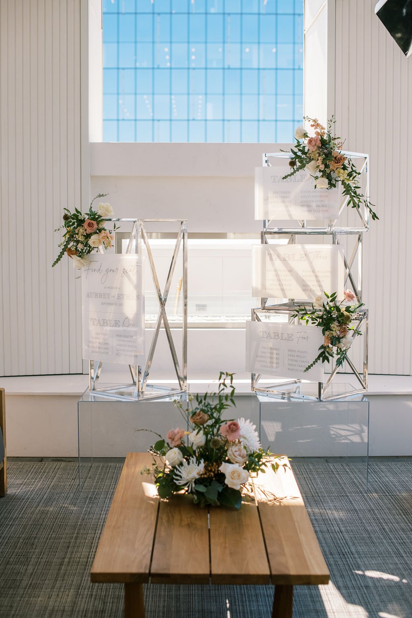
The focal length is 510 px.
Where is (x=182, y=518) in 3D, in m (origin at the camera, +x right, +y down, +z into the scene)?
(-0.10, 0.84, 2.03)

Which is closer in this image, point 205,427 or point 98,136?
point 205,427

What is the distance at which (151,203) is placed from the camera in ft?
14.4

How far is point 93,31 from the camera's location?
438cm

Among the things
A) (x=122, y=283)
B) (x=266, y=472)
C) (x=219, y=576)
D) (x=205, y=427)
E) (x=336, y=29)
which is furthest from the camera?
(x=336, y=29)

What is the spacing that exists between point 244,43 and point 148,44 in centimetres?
93

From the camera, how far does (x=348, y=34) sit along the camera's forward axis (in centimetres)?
425

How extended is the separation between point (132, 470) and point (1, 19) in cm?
382

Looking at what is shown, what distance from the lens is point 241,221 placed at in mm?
4422

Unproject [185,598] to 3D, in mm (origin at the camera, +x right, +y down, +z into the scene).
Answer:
(-89, 1244, 2172)

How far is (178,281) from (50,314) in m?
1.13

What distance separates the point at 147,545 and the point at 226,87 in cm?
437

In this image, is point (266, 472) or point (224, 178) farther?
point (224, 178)

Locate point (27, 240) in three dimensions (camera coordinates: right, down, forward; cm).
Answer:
(-150, -58, 424)

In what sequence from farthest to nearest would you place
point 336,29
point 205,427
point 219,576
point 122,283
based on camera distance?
point 336,29
point 122,283
point 205,427
point 219,576

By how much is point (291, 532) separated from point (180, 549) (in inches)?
17.6

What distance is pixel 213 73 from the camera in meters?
4.91

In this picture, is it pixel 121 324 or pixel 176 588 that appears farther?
pixel 121 324

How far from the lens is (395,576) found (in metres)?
2.30

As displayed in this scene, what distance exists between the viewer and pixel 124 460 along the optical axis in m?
3.37

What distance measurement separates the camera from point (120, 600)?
214cm

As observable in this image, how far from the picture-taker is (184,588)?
7.36 feet

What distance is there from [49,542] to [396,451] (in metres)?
2.52
